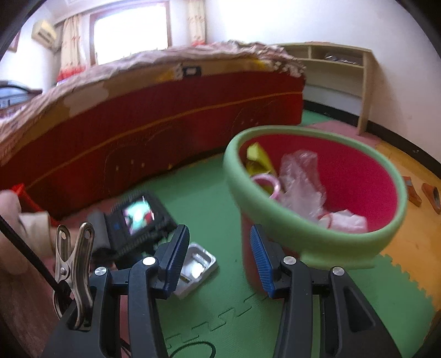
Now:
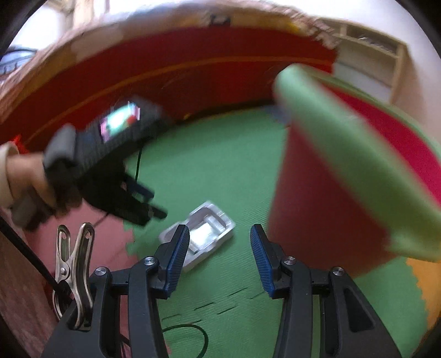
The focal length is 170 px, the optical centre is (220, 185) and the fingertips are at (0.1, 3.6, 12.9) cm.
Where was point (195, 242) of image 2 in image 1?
[186, 274]
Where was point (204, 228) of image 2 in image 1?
[193, 264]
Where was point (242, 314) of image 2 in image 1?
[232, 329]
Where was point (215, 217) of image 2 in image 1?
[201, 254]
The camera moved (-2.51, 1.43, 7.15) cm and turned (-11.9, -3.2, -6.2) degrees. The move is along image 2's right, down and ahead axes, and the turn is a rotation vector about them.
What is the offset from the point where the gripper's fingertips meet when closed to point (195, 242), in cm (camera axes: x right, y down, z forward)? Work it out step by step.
Same point in image 1: (186, 274)
Lens distortion: too large to triangulate
Depth ≈ 28.4 cm
Right of the camera ≈ -4.5 cm
Down from the camera ≈ 10.0 cm
Offset = (right, down, depth) − fingertips = (-4.5, 10.0, 28.4) − (0.1, 3.6, 12.9) = (-4.6, 6.4, 15.5) cm
Is that point where the fingertips would close? no
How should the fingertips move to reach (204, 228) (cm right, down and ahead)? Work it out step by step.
Same point in image 1: (193, 264)
Lens distortion: small
Corrected for the turn = (193, 264) rotated by (11.9, 3.2, 6.2) degrees = (198, 221)
Parallax in y = 221 − 228 = -7 px, too small to triangulate
Depth ≈ 30.0 cm
Right of the camera ≈ -2.9 cm
Down from the camera ≈ 7.8 cm
Offset = (right, down, depth) − fingertips = (-2.9, 7.8, 30.0) − (0.1, 3.6, 12.9) = (-3.0, 4.2, 17.1) cm
Is that point where the fingertips would close? no
